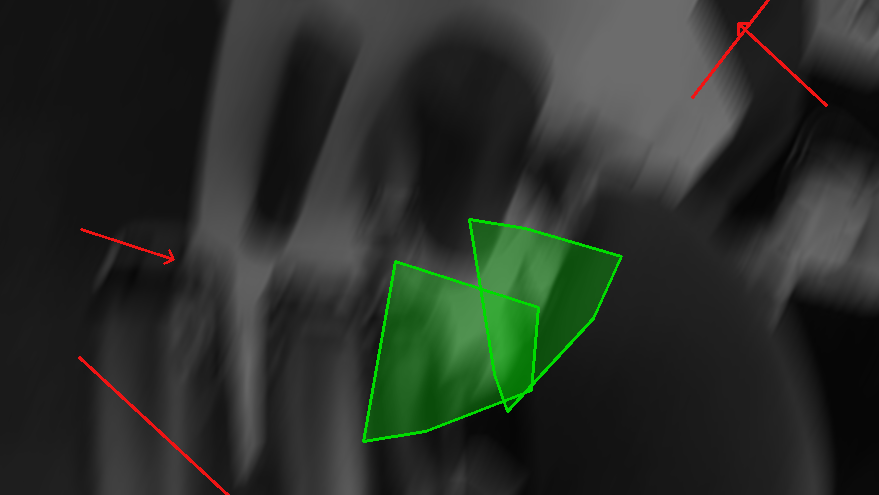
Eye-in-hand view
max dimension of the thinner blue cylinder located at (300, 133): 1.9 inches
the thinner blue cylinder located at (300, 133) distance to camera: 3.3 inches
